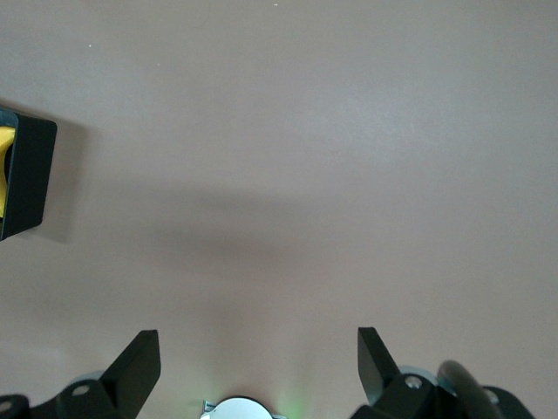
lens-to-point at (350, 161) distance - 62.3 cm
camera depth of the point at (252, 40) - 60.5 cm
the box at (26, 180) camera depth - 62.1 cm
